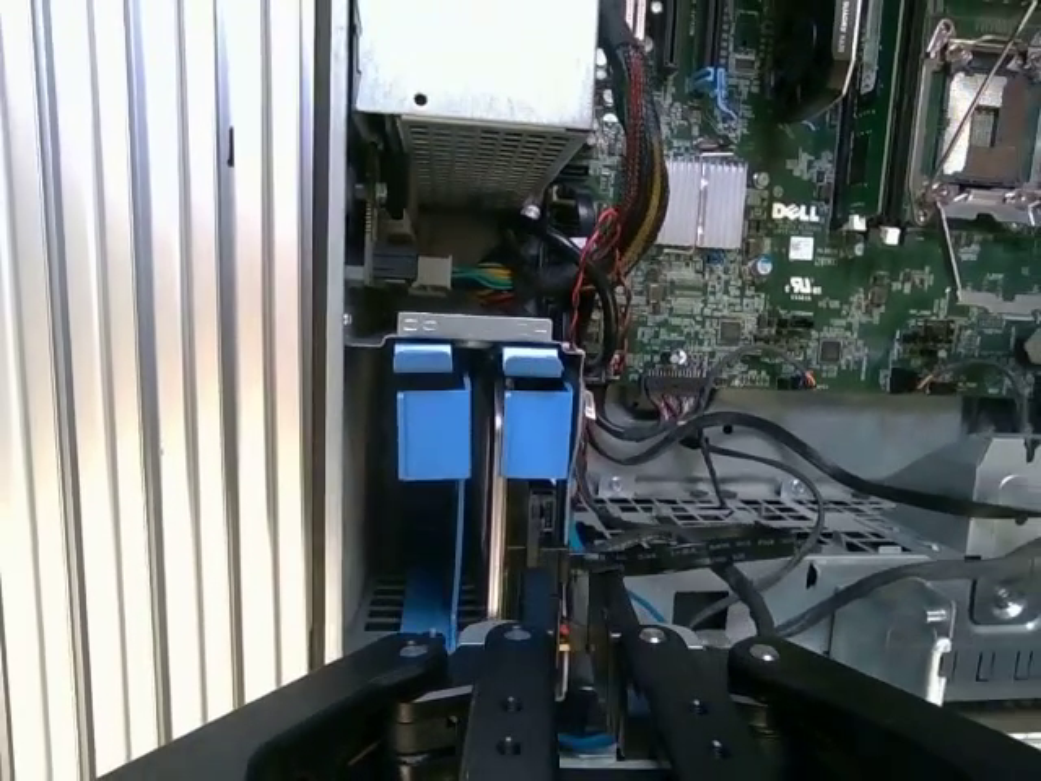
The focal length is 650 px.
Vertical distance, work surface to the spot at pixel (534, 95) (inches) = 6.7
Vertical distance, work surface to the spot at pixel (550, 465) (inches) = 6.4
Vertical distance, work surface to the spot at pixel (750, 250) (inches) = 1.4
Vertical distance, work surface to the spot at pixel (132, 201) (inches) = 0.0
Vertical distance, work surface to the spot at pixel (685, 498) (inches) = 0.9
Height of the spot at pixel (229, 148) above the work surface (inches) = 0.0
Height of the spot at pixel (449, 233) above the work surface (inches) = 1.2
